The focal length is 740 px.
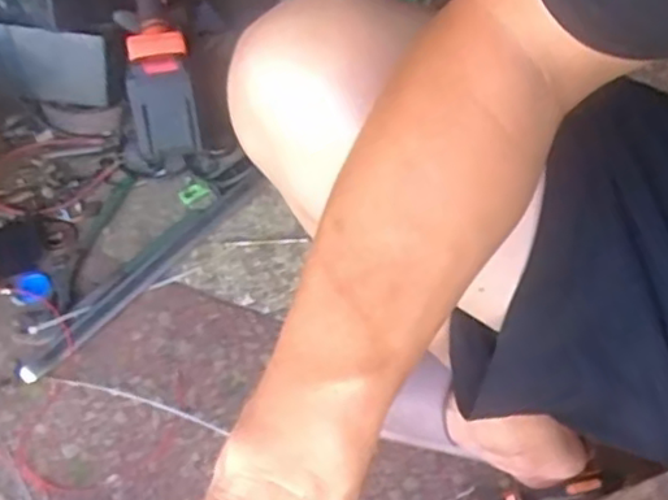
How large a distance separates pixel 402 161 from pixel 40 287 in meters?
0.631

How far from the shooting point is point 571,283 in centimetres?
39.2

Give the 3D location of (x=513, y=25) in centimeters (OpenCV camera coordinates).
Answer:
(7.1, -8.8, 30.0)

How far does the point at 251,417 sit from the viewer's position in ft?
0.923

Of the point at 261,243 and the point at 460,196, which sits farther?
the point at 261,243

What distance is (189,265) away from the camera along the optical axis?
0.835 m

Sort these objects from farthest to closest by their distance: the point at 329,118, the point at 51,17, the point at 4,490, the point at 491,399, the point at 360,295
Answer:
1. the point at 51,17
2. the point at 4,490
3. the point at 491,399
4. the point at 329,118
5. the point at 360,295

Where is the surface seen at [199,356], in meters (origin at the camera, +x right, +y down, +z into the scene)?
(-0.141, 0.114, 0.774)

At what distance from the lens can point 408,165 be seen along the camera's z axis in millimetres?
298

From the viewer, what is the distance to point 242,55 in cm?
39.4

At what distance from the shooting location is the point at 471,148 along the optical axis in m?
0.299

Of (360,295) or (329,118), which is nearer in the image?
(360,295)

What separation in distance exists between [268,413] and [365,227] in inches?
3.25

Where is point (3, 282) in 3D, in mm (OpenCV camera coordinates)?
(-365, 38, 826)

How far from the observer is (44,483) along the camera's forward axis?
0.697m

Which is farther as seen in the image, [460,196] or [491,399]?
[491,399]

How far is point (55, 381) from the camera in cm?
76.1

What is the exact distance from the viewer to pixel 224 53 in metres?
1.031

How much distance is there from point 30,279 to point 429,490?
491mm

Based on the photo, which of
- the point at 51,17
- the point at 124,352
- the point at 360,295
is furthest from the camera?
the point at 51,17

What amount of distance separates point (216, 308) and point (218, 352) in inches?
2.07

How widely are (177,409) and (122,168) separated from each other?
0.335m

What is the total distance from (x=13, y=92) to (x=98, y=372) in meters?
0.381
